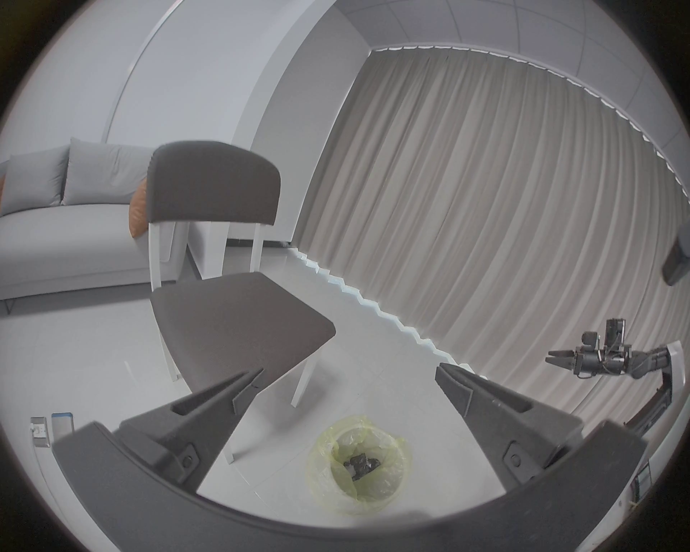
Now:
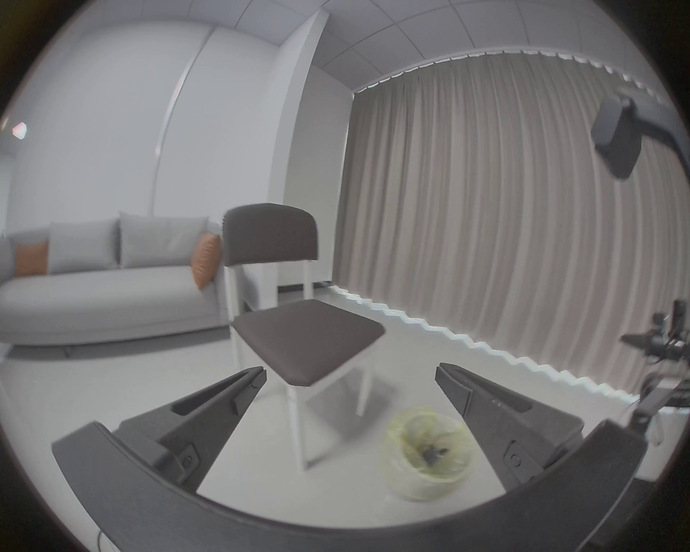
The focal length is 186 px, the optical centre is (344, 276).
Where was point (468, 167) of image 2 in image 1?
[468, 164]
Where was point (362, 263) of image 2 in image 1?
[328, 232]
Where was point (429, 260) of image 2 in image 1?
[398, 246]
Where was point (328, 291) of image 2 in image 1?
[287, 253]
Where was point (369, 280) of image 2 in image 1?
[332, 250]
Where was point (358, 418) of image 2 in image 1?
[293, 408]
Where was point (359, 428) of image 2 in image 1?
[292, 419]
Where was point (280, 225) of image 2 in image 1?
[229, 173]
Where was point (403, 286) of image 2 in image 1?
[365, 266]
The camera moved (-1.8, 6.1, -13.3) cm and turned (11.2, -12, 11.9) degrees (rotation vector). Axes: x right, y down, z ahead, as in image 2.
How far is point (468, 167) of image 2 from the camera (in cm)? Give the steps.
Match in image 1: (468, 164)
Lens distortion: too large to triangulate
Estimated depth ≈ 128.2 cm
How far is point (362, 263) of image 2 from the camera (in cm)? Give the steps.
Match in image 1: (328, 232)
Lens distortion: small
Corrected for the turn = (328, 232) rotated by (-11.2, 12, -11.9) degrees = (362, 269)
Shift in y = 269 − 263 = 6 px, too small to triangulate
Estimated depth ≈ 216.7 cm
